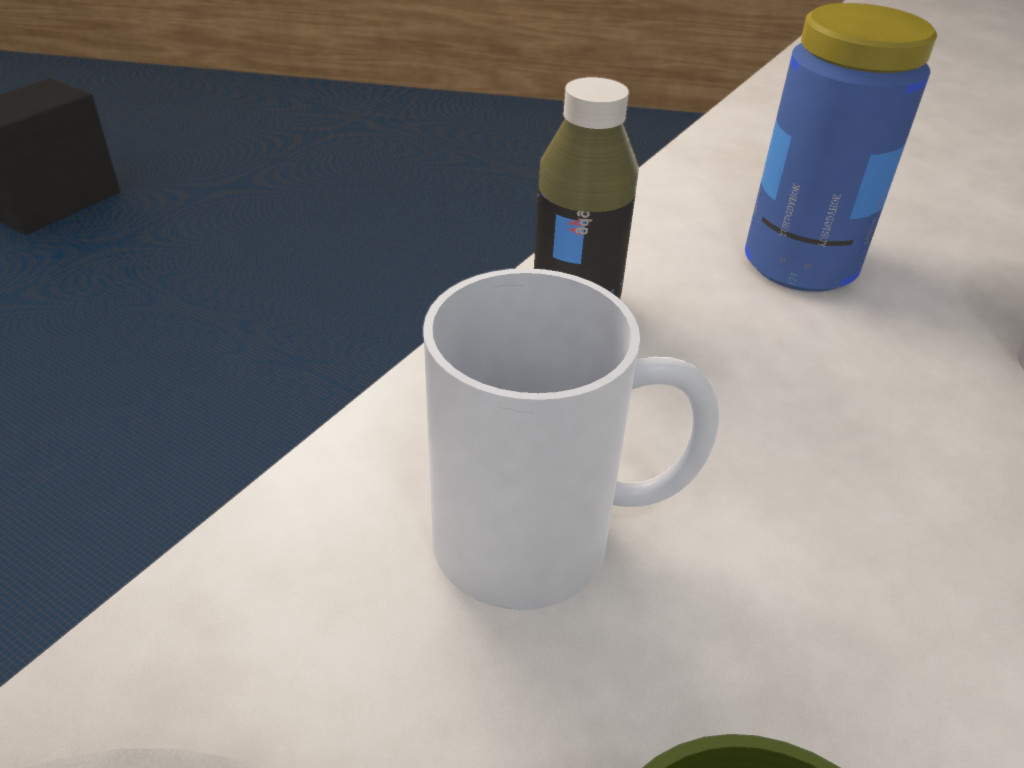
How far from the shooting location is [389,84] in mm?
3017

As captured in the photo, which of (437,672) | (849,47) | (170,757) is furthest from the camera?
(849,47)

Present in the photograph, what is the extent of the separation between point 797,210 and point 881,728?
28.2 cm

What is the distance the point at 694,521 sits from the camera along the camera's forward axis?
1.233ft

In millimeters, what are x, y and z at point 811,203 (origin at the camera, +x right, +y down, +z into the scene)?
(165, -99, 475)

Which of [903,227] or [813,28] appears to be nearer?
[813,28]

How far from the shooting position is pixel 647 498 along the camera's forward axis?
1.138ft

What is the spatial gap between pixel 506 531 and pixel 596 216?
0.609 ft

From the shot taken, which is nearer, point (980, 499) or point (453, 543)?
point (453, 543)

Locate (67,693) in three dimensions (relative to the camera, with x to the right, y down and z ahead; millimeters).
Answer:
(-157, 110, 305)

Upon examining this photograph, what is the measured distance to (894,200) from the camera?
60.6 centimetres

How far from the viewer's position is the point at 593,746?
297mm

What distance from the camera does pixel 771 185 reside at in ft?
1.61

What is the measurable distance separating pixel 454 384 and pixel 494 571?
87 mm

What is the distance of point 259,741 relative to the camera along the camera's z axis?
0.29m

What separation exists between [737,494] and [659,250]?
0.676ft

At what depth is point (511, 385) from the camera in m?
0.35
